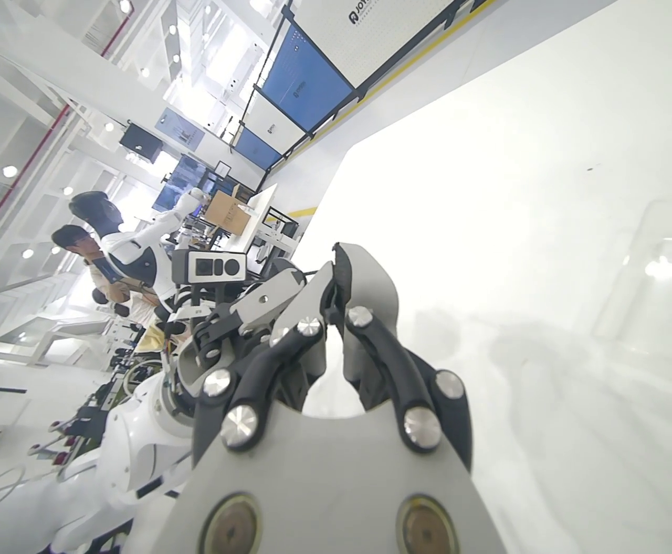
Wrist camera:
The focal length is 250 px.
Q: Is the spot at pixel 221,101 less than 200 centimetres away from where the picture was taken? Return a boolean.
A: false
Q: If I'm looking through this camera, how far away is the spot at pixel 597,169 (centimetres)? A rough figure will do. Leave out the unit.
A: 21
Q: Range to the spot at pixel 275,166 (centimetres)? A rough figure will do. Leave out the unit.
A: 479
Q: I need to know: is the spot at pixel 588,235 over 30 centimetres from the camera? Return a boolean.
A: false
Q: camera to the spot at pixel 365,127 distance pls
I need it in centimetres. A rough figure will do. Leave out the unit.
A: 231
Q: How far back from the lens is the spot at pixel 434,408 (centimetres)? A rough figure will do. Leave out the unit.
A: 7
